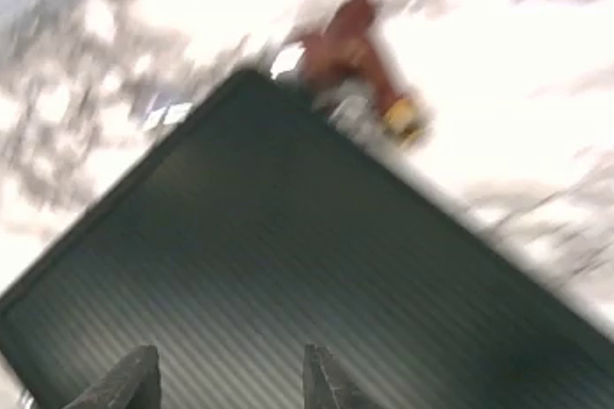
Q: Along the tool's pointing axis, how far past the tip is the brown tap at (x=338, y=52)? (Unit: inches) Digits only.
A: 10.6
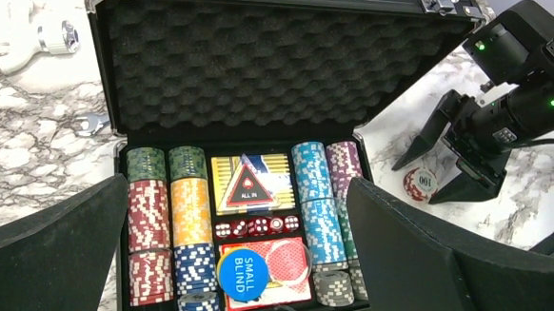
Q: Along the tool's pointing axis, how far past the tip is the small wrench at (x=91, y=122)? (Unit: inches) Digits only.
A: 8.3
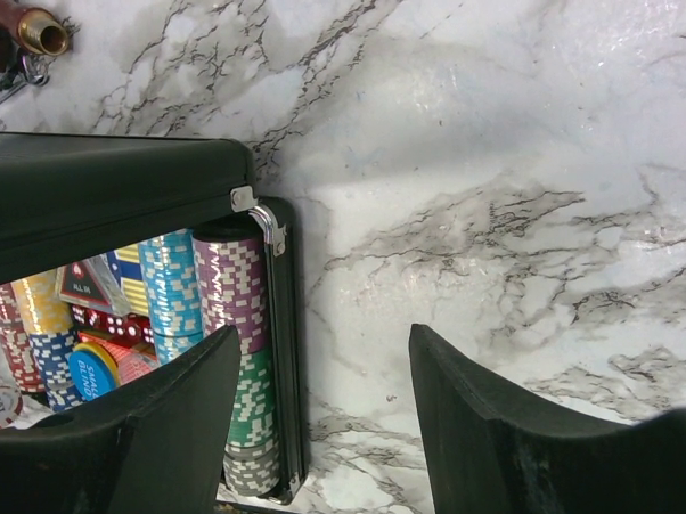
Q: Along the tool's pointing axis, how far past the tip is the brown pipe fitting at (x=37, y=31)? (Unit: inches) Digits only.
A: 8.0
